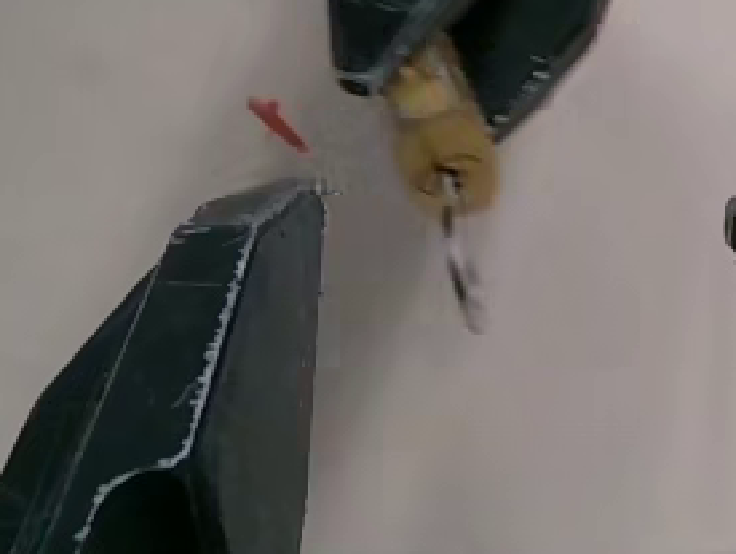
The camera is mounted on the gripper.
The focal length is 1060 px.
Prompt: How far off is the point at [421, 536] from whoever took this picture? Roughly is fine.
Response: Around 22 cm.

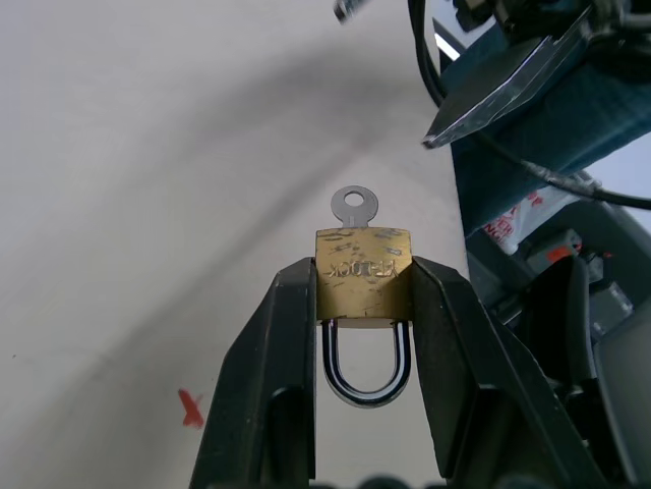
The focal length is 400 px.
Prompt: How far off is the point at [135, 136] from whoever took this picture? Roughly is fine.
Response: Around 20 cm.

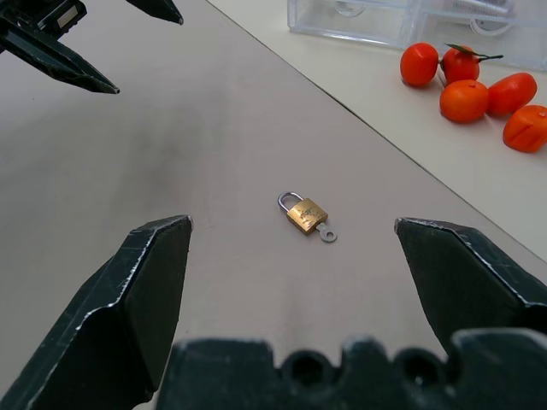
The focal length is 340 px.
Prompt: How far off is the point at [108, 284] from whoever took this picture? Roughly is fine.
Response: Around 6 cm.

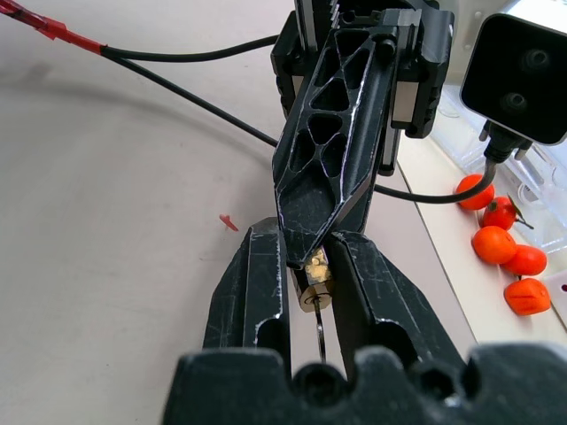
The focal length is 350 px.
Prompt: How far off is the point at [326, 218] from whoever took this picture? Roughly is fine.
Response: Around 9 cm.

